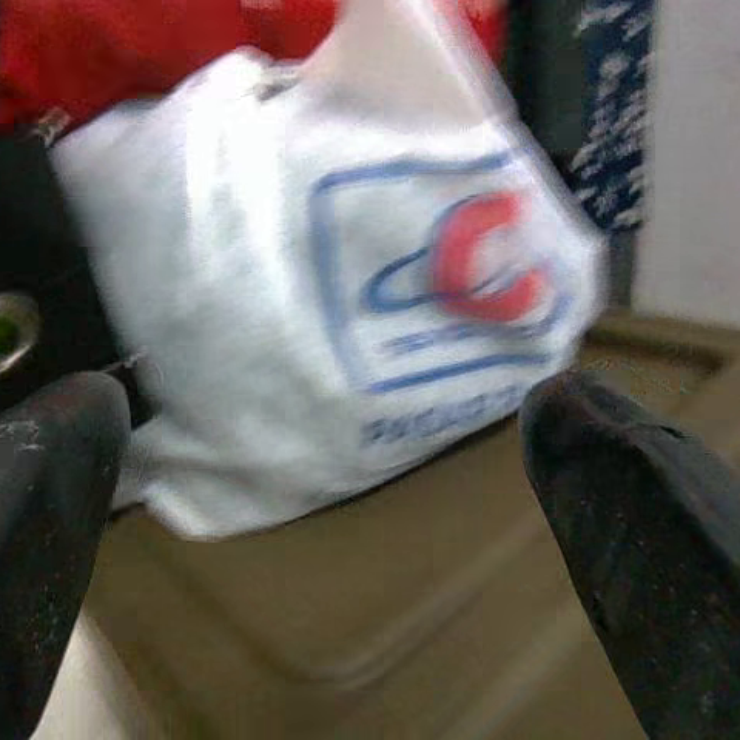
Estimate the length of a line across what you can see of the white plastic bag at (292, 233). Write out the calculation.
Physical size ~ 23.7 cm
Edge pixels: (211, 64), (405, 468)
Size in the image = sqrt((405 - 211)**2 + (468 - 64)**2) = 448 px
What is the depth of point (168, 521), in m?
0.303
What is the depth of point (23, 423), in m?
0.073
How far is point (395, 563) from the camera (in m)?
0.267
